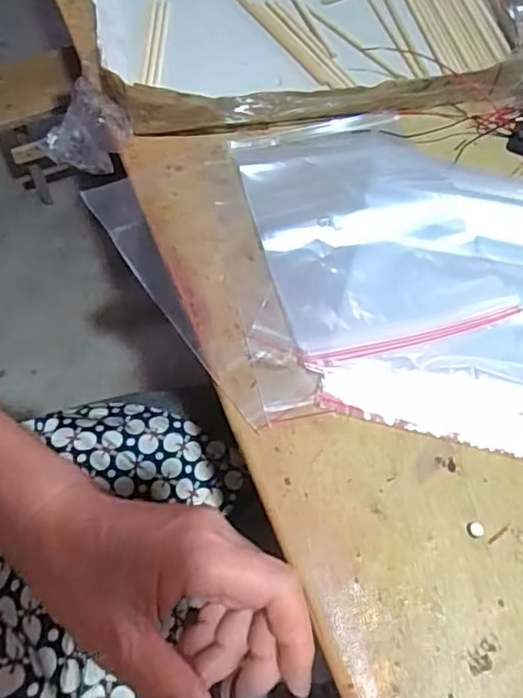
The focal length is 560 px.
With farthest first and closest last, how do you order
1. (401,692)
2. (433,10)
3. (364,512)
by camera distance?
(433,10) → (364,512) → (401,692)

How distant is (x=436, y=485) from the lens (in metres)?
0.285

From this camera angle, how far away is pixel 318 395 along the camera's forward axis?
30.2 centimetres

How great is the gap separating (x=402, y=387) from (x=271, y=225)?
0.129m

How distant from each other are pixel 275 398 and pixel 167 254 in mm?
112

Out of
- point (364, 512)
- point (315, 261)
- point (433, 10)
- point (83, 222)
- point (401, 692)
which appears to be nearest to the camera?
point (401, 692)

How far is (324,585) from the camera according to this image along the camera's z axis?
0.264 metres

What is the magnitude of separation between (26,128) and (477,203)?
3.344 feet

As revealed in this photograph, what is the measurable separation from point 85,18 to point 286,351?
0.353m

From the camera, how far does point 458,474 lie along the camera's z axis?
287mm

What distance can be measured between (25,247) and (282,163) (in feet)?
3.402

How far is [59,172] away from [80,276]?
0.844 feet

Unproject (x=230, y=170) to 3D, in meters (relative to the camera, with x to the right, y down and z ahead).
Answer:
(-0.020, -0.125, 0.373)

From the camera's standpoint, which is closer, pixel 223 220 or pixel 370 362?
pixel 370 362

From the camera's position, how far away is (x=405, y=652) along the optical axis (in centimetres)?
25.3

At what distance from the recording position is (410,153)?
378mm

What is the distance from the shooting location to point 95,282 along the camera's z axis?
4.119 feet

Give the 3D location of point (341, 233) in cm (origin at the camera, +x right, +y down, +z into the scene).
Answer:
(5.1, -7.4, 33.9)

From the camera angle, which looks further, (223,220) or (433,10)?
(433,10)

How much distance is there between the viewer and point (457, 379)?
298mm

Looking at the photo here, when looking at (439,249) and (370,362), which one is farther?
(439,249)

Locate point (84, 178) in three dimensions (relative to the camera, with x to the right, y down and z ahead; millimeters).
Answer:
(-407, -406, 1293)

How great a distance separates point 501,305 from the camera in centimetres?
31.4
